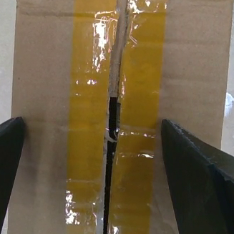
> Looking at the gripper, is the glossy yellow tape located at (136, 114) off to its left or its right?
Right.
